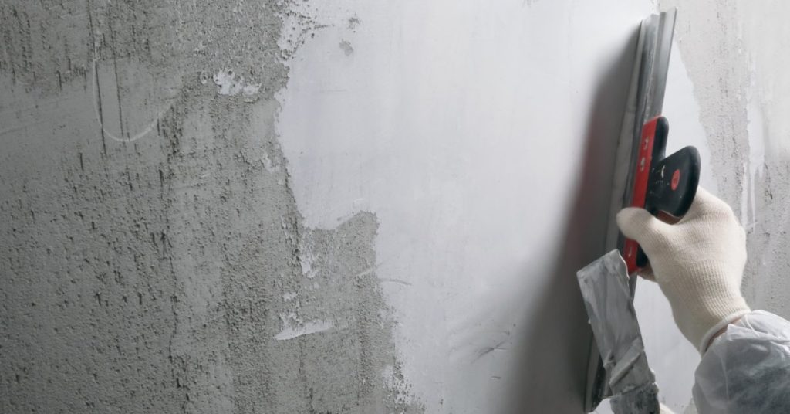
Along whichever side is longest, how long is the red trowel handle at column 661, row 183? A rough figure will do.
~0.15 metres
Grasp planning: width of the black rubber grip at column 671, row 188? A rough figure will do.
~0.04 metres
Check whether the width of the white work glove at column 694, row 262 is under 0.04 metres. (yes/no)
No
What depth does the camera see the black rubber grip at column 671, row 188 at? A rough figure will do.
~0.71 metres
